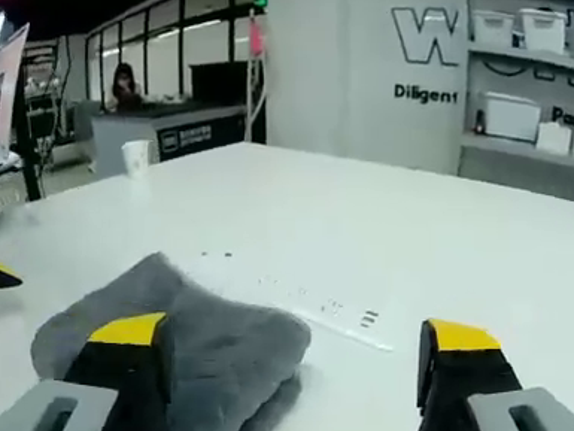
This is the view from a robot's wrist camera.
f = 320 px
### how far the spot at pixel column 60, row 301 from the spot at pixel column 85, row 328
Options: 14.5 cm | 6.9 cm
14.5 cm

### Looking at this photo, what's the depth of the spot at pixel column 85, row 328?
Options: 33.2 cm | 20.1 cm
20.1 cm

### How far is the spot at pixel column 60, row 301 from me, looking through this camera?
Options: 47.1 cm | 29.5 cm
29.5 cm

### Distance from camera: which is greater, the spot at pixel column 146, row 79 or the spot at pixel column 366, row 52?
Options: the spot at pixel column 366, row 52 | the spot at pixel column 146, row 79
the spot at pixel column 146, row 79

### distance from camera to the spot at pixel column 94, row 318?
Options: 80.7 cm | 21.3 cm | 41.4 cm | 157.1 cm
21.3 cm

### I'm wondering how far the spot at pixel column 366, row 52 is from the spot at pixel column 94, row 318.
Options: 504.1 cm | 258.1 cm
258.1 cm

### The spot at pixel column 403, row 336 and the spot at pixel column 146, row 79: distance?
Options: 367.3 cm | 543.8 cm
543.8 cm

